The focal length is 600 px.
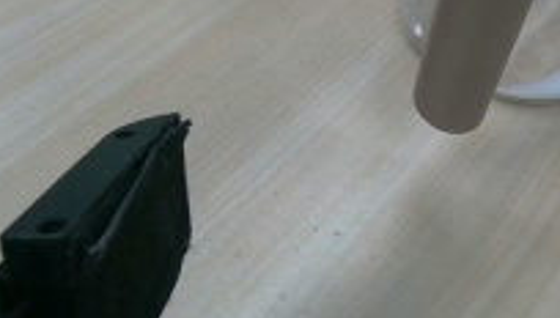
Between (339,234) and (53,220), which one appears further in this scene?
(339,234)

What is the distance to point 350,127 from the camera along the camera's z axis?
16.9 cm

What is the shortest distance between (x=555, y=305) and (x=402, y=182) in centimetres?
4.8

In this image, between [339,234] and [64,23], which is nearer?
[339,234]

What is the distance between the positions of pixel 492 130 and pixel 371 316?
65mm

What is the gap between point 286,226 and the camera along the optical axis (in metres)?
0.153

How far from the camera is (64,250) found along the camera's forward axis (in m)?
0.067

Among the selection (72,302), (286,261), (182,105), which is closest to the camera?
(72,302)

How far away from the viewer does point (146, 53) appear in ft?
0.606

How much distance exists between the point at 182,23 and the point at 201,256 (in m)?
0.080

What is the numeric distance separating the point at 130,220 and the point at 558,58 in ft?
0.413

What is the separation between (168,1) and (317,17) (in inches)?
1.92

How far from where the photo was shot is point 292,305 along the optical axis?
0.142m

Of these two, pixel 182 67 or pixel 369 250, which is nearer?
pixel 369 250

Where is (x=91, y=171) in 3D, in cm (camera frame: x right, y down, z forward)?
(-2.4, 0.1, 8.0)

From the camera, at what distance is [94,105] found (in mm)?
174

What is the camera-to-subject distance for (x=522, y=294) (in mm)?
140

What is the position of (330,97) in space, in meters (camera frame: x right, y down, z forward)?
(0.015, -0.018, 0.174)

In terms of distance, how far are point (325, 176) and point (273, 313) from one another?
38 millimetres

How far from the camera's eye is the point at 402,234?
150 mm

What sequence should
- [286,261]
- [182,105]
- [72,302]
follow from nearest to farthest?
[72,302]
[286,261]
[182,105]

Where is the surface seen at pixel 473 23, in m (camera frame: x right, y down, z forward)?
(0.038, -0.027, 0.113)

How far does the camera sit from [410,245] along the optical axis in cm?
14.8
